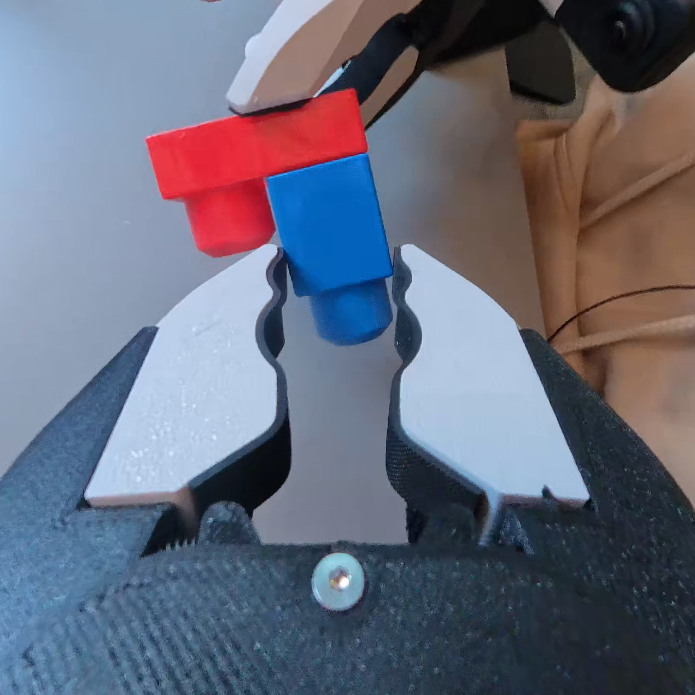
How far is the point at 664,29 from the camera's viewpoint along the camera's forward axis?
5.46 inches

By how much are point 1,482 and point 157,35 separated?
253mm

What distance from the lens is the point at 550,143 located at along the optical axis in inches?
12.53

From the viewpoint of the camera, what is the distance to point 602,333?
0.27 metres

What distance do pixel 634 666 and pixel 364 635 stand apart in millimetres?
27

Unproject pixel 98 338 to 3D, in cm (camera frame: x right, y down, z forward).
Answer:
(-11.4, -0.6, 20.1)

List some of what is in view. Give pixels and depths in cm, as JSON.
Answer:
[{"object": "blue block", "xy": [327, 221], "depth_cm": 12.3}, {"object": "red block", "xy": [256, 153], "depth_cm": 11.8}]

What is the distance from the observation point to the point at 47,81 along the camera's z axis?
0.20 m

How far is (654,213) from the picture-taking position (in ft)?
0.82

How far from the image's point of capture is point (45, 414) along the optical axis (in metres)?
0.19

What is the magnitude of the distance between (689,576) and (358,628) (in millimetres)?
42

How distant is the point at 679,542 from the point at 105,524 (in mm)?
76

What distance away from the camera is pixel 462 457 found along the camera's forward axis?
0.235 ft

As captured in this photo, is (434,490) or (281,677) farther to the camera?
(434,490)

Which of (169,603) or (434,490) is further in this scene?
(434,490)

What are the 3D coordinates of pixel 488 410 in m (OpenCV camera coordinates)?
(0.024, 0.010, 0.079)

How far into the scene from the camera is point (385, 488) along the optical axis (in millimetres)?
241
